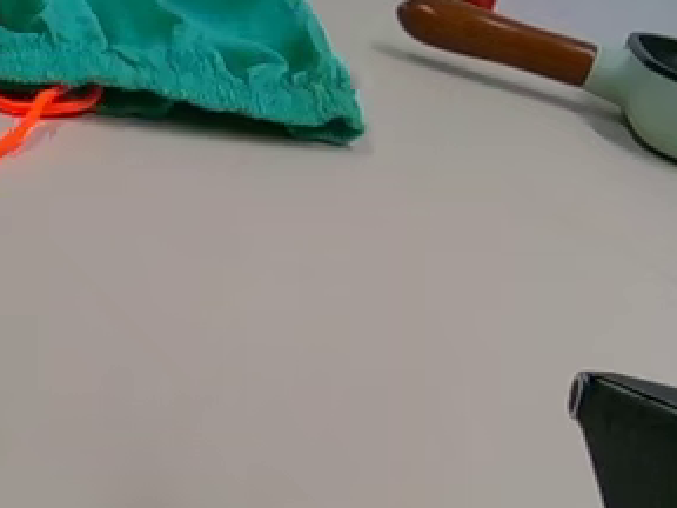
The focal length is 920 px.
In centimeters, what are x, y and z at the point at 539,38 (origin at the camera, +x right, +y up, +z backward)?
(12.4, 13.4, -62.2)

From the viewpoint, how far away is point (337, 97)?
1.449 feet

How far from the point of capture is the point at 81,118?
39.3 cm

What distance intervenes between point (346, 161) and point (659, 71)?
0.238 meters

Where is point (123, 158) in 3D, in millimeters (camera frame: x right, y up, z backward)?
(-86, 38, -367)

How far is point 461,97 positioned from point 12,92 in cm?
29.8

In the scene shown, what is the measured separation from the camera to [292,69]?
0.457m

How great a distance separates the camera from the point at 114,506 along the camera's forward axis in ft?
0.628

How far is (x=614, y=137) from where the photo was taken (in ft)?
1.952

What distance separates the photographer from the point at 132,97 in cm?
41.9

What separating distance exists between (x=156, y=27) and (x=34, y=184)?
14.3 cm

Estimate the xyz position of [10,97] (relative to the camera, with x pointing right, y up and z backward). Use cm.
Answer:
(-13.7, 6.6, -37.9)

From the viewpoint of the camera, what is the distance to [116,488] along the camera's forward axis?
19.7 cm

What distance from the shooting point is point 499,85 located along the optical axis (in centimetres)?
64.5

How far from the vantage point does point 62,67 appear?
386 millimetres
